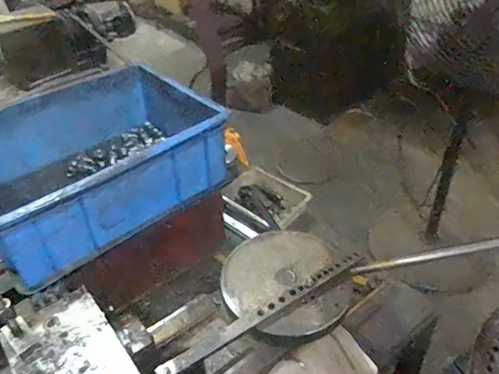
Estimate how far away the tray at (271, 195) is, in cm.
98.6
